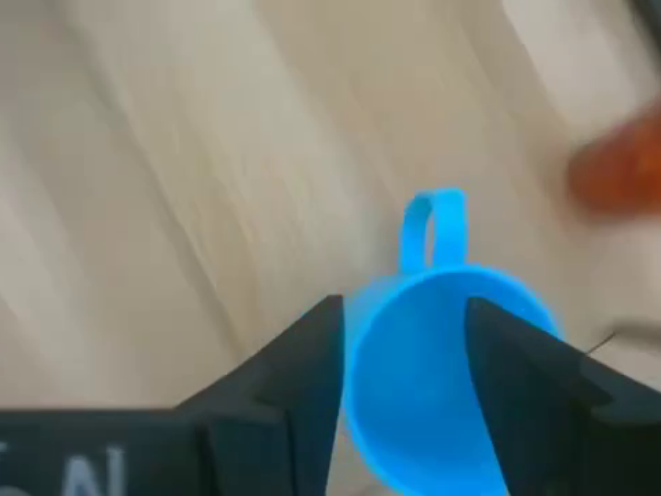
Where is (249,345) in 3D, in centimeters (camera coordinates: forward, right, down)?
(24.5, -4.3, 5.2)

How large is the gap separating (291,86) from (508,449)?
0.22 meters

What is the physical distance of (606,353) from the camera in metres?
0.28

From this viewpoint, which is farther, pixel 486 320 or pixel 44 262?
pixel 44 262

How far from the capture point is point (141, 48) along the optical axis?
24.5 cm

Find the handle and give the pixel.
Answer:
(433,226)

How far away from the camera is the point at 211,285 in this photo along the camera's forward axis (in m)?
0.27

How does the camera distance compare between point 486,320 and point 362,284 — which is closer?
point 486,320

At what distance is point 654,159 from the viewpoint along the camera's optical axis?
0.759ft

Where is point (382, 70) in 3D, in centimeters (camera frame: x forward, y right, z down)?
(25.3, 3.0, -10.1)

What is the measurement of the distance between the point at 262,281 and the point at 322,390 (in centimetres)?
17.1

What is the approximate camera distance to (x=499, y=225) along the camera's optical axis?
0.839 feet

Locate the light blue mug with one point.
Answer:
(433,379)

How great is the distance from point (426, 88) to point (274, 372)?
0.738 ft

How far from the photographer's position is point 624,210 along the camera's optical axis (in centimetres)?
27.5

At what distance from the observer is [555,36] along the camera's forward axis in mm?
307

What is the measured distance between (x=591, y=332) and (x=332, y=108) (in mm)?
204

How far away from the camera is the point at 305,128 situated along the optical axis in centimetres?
24.9
